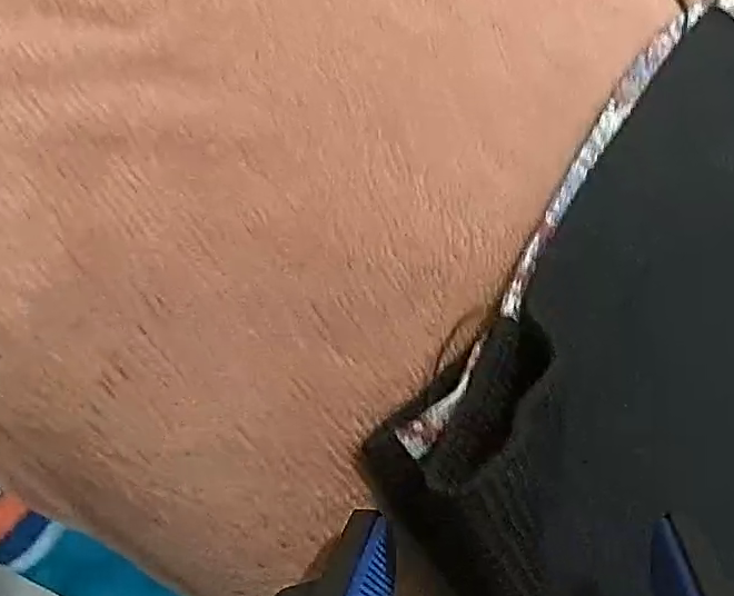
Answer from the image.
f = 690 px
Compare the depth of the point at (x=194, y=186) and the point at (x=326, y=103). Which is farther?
The point at (x=326, y=103).
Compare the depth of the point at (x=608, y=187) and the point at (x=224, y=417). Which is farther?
The point at (x=608, y=187).
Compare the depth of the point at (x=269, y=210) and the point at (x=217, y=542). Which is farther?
The point at (x=269, y=210).
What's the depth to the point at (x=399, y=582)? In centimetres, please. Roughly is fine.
12 centimetres.
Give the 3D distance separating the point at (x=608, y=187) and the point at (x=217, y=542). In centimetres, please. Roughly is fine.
14 centimetres.
